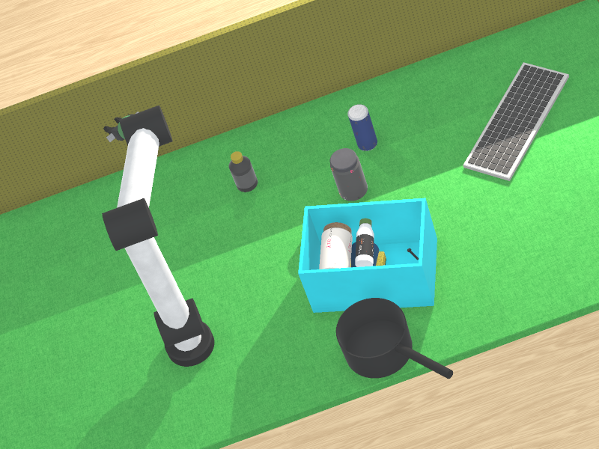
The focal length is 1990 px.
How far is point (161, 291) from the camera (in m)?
4.63
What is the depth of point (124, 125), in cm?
463.0
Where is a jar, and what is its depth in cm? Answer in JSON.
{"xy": [348, 174], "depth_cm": 496.3}
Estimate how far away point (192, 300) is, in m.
4.79
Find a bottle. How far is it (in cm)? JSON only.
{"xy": [365, 244], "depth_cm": 478.2}
